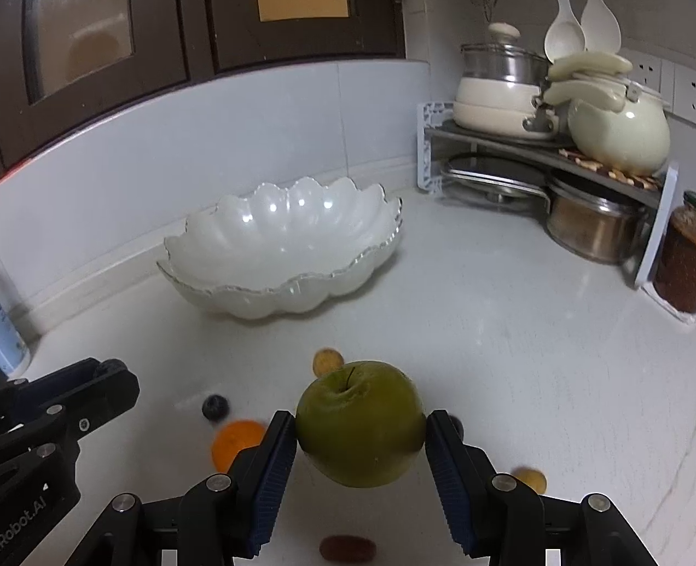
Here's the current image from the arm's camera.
Question: The surface at (427, 183) further away than the green apple @ (360, 423)? Return a boolean.
Answer: True

Question: Distance of the surface at (221, 322) relative to the surface at (427, 183)? A rough figure will do.
Answer: Straight line: 42 centimeters.

Question: the depth at the surface at (93, 485)? A rough figure will do.
Answer: Approximately 18 centimeters.

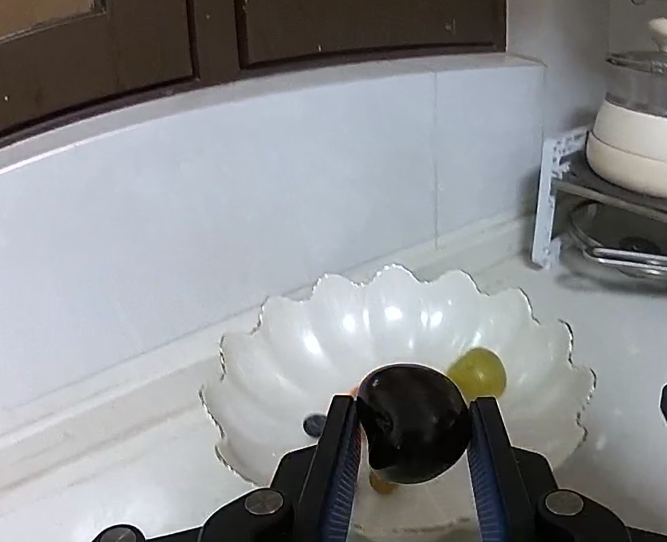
Question: The surface at (180, 28) further away than the dark plum @ (414, 423)? Return a boolean.
Answer: True

Question: Distance of the white scalloped bowl @ (289, 357) relative to the surface at (439, 6)? A rough figure will do.
Answer: Straight line: 42 centimeters.

Question: the depth at the white scalloped bowl @ (289, 357)? A rough figure will do.
Answer: Approximately 43 centimeters.

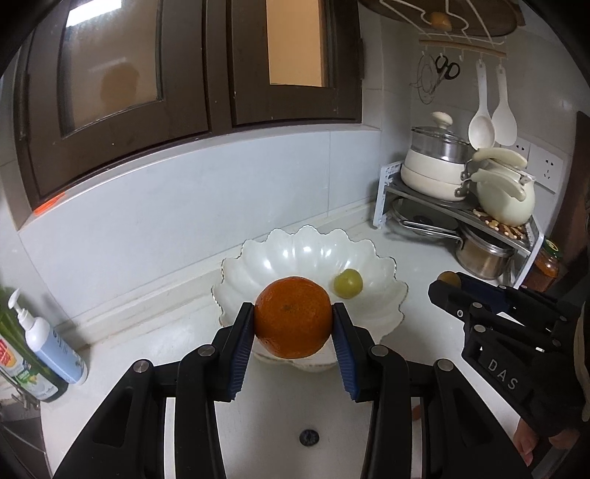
Question: The surface at (340, 168) further away than the pale counter @ (155, 354)? Return a boolean.
Answer: True

Question: Distance of the pale counter @ (155, 354) relative to the surface at (340, 168)? A rough figure will do.
Answer: Straight line: 51 centimeters.

Question: the depth at the surface at (287, 267)? A rough figure will do.
Answer: Approximately 42 centimeters.

